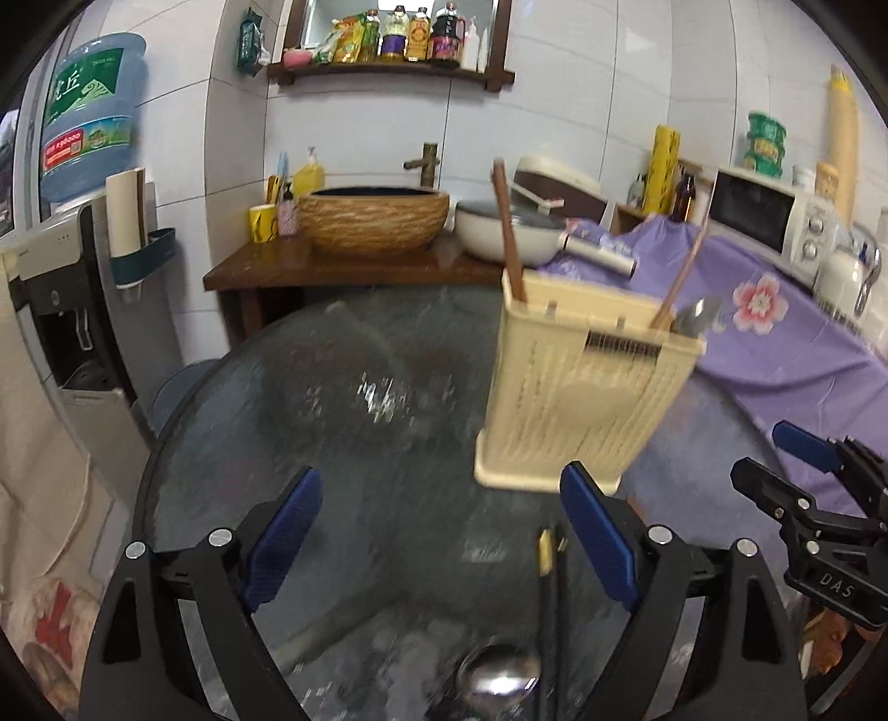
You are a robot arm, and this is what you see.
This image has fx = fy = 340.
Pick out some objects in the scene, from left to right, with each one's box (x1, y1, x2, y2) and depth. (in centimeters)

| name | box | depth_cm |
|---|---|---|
| yellow cup | [249, 204, 278, 243] | 81.5 |
| white frying pan | [454, 201, 637, 277] | 70.9 |
| cream plastic utensil holder | [475, 271, 705, 495] | 20.0 |
| wooden utensil | [492, 159, 527, 303] | 22.5 |
| black chopstick | [536, 527, 559, 721] | 16.2 |
| wooden utensil | [650, 214, 709, 331] | 22.3 |
| metal spoon | [670, 296, 722, 338] | 19.9 |

